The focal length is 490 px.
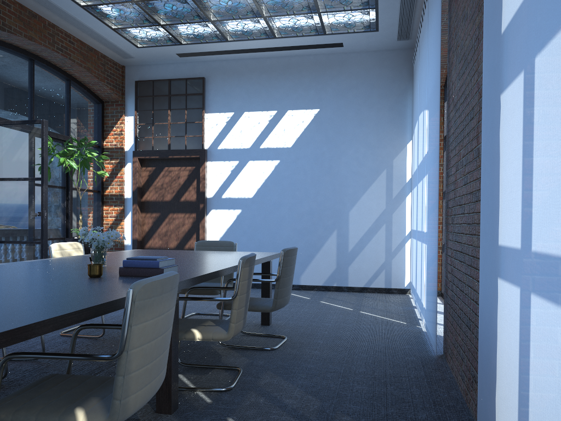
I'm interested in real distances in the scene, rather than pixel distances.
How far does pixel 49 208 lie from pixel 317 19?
4988 mm

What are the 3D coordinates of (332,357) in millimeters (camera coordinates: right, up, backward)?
(446, -1095, -4180)

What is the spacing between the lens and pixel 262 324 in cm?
545

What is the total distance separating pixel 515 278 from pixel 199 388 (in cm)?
227

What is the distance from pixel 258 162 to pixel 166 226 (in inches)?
81.9

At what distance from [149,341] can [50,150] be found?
6.00 m

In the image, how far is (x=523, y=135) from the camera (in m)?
1.66

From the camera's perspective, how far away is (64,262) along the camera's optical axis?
12.9ft

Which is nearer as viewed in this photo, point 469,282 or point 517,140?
point 517,140

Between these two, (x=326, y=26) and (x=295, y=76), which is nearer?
(x=326, y=26)

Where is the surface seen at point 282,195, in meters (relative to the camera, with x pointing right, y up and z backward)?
(0.04, 0.59, -8.35)

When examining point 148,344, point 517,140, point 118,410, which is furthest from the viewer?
point 148,344

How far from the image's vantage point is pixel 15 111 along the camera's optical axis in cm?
692

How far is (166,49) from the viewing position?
8039 millimetres

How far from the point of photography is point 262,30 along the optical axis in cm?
724

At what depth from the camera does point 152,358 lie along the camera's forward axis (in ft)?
6.72

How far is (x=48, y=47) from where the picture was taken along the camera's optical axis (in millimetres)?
6925

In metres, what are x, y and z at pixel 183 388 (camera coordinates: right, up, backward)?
(-0.66, -1.08, -3.29)

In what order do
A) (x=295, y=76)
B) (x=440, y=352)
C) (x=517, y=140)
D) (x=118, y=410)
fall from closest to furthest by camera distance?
(x=517, y=140), (x=118, y=410), (x=440, y=352), (x=295, y=76)

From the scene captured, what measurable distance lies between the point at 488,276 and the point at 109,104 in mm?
8307

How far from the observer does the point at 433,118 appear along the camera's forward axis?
4621 millimetres

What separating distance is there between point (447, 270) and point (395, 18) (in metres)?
4.23

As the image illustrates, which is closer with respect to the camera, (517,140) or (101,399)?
(517,140)
